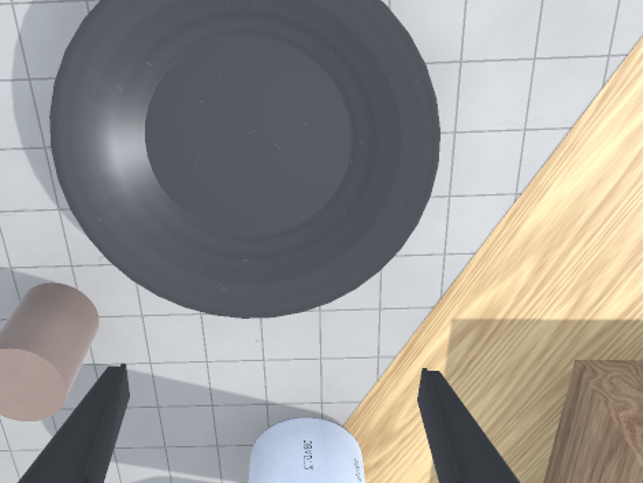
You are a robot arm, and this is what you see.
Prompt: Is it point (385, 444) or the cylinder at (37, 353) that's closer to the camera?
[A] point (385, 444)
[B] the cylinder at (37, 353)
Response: [B]

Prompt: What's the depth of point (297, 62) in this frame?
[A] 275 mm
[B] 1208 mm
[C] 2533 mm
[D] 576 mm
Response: [A]

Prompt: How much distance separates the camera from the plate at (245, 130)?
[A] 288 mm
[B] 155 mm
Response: [A]

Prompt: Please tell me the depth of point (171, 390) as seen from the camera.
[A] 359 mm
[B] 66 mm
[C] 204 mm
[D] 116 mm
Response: [A]

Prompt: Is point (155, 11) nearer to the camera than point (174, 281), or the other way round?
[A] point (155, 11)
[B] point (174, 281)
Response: [A]

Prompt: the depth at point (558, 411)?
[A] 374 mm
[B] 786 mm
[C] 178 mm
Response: [A]

